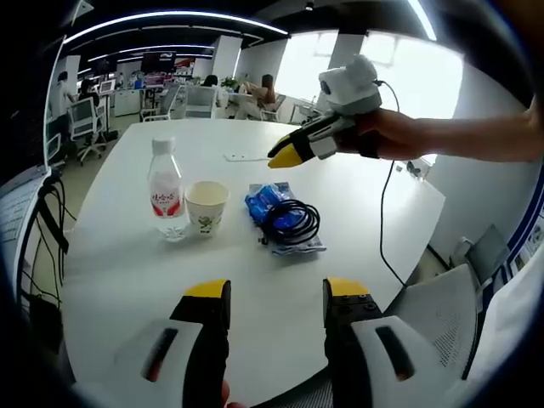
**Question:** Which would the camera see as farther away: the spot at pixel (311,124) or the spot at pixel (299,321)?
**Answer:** The spot at pixel (311,124).

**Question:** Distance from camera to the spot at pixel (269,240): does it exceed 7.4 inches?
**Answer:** Yes.

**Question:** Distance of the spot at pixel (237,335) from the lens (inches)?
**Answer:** 7.1 inches.

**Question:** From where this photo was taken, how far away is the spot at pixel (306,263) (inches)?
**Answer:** 12.2 inches.

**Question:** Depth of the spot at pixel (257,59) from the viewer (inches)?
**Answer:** 173.6 inches.

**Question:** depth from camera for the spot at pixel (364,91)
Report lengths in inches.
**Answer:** 6.6 inches.

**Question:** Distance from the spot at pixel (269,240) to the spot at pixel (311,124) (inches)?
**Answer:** 8.2 inches.

